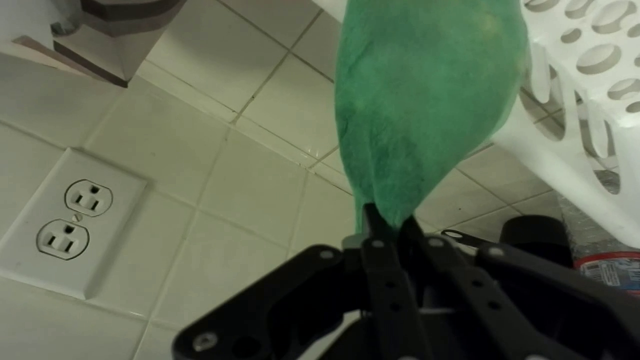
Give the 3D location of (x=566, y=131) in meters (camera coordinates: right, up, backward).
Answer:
(0.165, 0.035, -0.248)

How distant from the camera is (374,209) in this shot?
157 millimetres

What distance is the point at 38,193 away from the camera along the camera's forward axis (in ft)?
0.948

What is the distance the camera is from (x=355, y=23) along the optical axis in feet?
0.496

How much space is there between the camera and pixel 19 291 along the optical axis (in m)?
0.264

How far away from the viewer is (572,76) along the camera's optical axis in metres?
0.286

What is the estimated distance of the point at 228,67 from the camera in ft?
1.162

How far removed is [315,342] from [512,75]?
0.124 meters

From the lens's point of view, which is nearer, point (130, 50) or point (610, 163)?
point (130, 50)

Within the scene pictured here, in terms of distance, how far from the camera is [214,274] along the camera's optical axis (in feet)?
1.151

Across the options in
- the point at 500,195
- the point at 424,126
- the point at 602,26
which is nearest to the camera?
the point at 424,126

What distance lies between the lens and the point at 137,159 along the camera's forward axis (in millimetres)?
347

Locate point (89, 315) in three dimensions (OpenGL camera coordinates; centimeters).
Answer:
(-17.9, -10.2, -28.2)

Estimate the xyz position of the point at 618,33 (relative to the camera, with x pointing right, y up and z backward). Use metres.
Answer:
(0.207, 0.104, -0.257)

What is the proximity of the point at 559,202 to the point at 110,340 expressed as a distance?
45.9 centimetres

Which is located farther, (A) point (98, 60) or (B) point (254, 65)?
(B) point (254, 65)

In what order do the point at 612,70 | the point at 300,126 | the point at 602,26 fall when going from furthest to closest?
the point at 300,126 > the point at 612,70 > the point at 602,26

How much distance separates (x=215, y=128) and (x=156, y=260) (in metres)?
0.157

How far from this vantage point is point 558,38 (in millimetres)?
266

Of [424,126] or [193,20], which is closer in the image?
[424,126]

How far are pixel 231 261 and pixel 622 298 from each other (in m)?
0.320

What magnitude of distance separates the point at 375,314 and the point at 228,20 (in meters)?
0.297

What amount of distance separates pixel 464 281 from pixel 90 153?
13.23 inches
